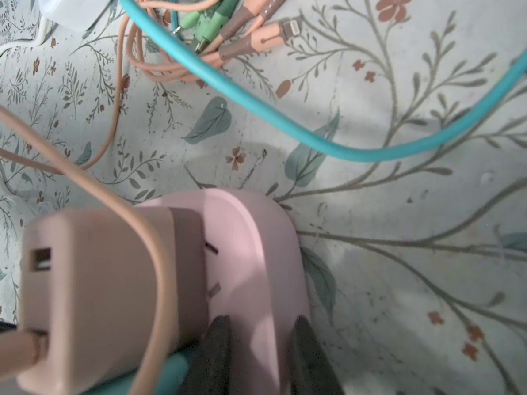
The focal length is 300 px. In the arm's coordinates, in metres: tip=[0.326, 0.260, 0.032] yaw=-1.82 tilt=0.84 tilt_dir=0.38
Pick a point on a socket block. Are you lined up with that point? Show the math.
Socket block: at (257, 254)
Spot straight below the gripper: (258, 333)
Error right in the image ≈ 0.001 m
Error up in the image ≈ 0.023 m
Image right, in the arm's axes = (cos(yaw), sin(yaw)) = (cos(-1.82), sin(-1.82)) = (-0.247, -0.969)
Image up, in the arm's axes = (-sin(yaw), cos(yaw)) = (0.969, -0.247)
Move = error right × image right + error up × image up = 0.001 × (-0.247, -0.969) + 0.023 × (0.969, -0.247) = (0.022, -0.007) m
Goal = tip + move = (0.326, 0.260) + (0.022, -0.007) = (0.348, 0.253) m
Length of the move = √(0.022² + (-0.007)²) = 0.023 m
Lined up (within 0.02 m)? 0.023 ≥ 0.02, so no
